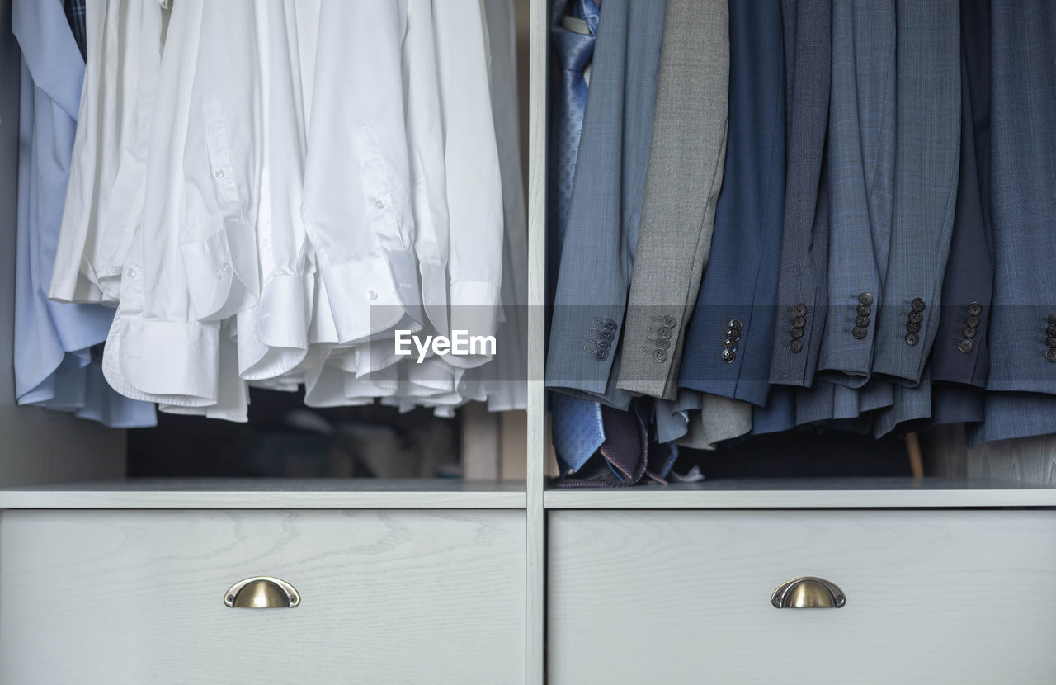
Question: distance from camera to the blue patterned tie at pixel column 574, row 430? Round it.
Answer: around 1.25 metres

Question: Checking: how far is the blue patterned tie at pixel column 574, row 430 from the brass cup drawer handle at pixel column 262, row 594? Round it.
Answer: around 0.40 metres

Question: What is the distance between the spot at column 31, row 413 and the spot at column 701, row 226, measured point to point? Round it.
Answer: around 0.86 metres

Question: Q: distance between the spot at column 589, row 504 and the spot at column 396, row 567? Round it.
Answer: around 0.23 metres

Question: the brass cup drawer handle at pixel column 262, row 594 further than 0.6 metres from cam
Answer: yes

